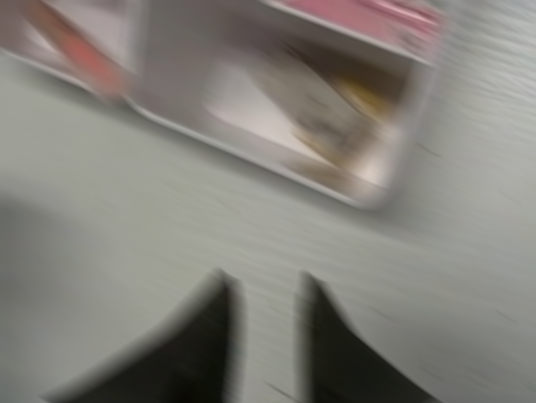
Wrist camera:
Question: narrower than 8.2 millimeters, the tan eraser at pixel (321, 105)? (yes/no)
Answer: No

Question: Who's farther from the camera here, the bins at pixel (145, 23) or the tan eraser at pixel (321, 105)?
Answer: The tan eraser

